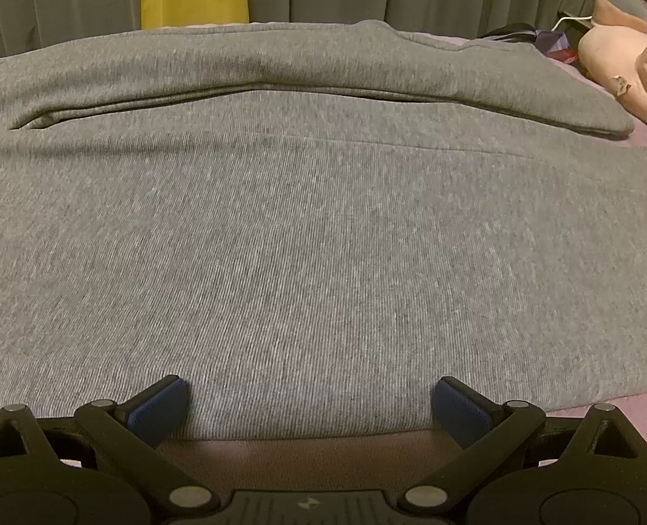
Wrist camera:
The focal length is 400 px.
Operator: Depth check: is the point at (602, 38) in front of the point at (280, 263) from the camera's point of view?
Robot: no
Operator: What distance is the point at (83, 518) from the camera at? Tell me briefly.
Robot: The point at (83, 518) sits 43 mm from the camera.
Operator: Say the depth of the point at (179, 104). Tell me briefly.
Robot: The estimated depth of the point at (179, 104) from the camera is 264 mm.
